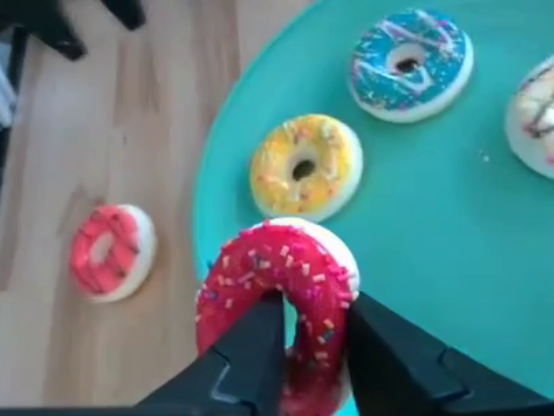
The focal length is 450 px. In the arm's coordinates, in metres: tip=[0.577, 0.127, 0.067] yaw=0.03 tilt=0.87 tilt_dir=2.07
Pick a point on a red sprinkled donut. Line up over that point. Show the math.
Red sprinkled donut: pixel (281, 313)
Where the gripper would land: (323, 318)
Offset right in the image ≈ -0.001 m
Offset up in the image ≈ -0.003 m
Image right, in the arm's axes = (cos(yaw), sin(yaw)) = (cos(0.03), sin(0.03)) = (1.000, 0.030)
Image up, in the arm's axes = (-sin(yaw), cos(yaw)) = (-0.030, 1.000)
Move = offset right × image right + offset up × image up = -0.001 × (1.000, 0.030) + (-0.003) × (-0.030, 1.000) = (-0.001, -0.003) m
Target = tip + move = (0.577, 0.127) + (-0.001, -0.003) = (0.576, 0.124) m
Length of the move = √((-0.001)² + (-0.003)²) = 0.003 m
Already lined up (within 0.02 m)? 0.003 < 0.02, so yes
